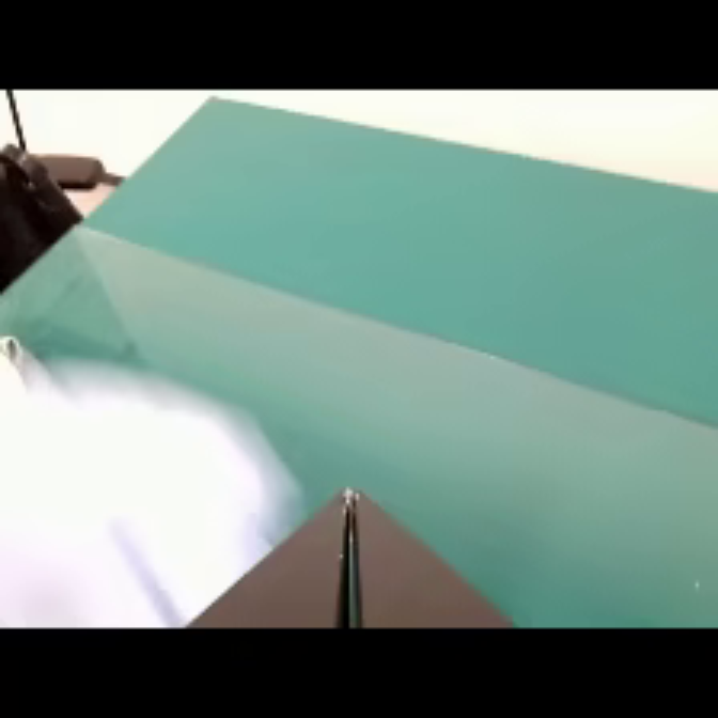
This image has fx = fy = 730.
> In this picture, how far from the camera is the spot at pixel (280, 578), in inches?
4.7 in from the camera.
> How far apart are the spot at pixel (280, 578) and the spot at pixel (376, 601) in real space, point to point, in inches?
Around 0.6 in, point to point.
> Find the depth of the spot at pixel (431, 601). [inches]
The spot at pixel (431, 601) sits about 4.5 in away.
> I want to know how far the spot at pixel (376, 601) is from the camera. [inches]
Roughly 4.6 in from the viewpoint.
